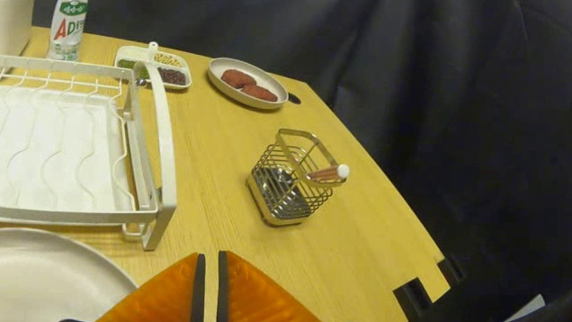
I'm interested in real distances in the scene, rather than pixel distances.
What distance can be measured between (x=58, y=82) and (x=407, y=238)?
669 mm

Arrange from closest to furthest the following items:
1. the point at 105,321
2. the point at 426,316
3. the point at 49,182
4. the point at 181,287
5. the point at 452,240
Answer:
the point at 105,321
the point at 181,287
the point at 49,182
the point at 426,316
the point at 452,240

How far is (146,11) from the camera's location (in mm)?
627

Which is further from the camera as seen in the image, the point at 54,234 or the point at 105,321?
the point at 54,234

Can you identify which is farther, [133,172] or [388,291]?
[388,291]

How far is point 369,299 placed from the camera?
0.354 metres

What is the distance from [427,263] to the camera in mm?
484

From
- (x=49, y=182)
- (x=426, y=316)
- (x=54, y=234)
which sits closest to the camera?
(x=54, y=234)

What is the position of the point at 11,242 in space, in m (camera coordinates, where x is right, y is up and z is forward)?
(-0.217, -0.086, 0.154)

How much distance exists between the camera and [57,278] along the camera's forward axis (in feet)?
0.563

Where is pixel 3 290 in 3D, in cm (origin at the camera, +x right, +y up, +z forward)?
(-21.2, -13.1, 12.8)

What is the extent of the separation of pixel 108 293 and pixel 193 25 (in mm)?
804

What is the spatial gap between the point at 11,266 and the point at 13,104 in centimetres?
25.0

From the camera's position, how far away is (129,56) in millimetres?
489

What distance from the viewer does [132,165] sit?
0.303 metres

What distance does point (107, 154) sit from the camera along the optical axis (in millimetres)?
300

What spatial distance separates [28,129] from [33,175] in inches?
3.22

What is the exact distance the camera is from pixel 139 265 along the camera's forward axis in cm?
24.1

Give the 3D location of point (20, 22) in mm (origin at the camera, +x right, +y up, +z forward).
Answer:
(-388, 243, 258)

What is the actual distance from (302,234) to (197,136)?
0.765 feet

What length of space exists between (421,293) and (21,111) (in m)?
0.647

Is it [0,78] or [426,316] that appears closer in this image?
[0,78]

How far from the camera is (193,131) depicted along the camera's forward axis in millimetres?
450
